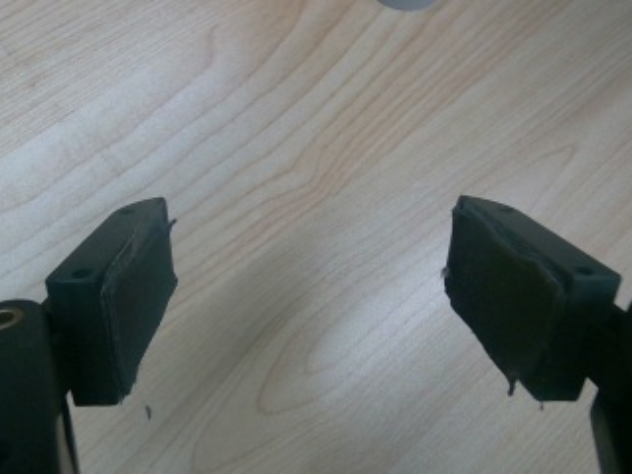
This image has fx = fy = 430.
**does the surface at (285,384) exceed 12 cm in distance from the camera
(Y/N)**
Y

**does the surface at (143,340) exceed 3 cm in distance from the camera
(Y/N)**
Y

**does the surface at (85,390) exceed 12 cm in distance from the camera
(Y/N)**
N

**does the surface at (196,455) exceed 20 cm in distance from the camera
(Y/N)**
N

